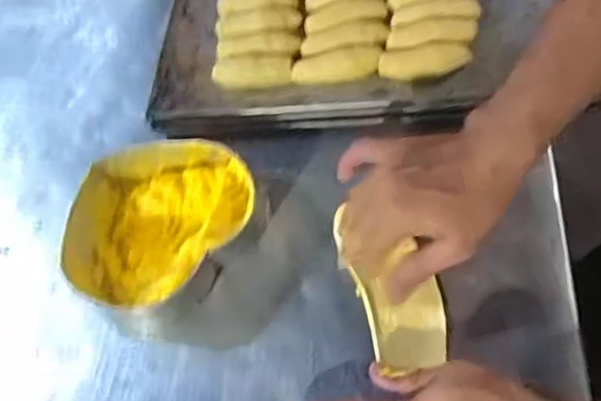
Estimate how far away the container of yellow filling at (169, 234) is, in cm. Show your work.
Opposite edges: (67, 218), (252, 218)
Actual span ~ 16.2 cm
Span in the image = 252 - 67 = 185 px
Focal length ~ 550 px
Depth = focal length * actual span / span in the image = 550 * 16.2 / 185 = 48.2 cm
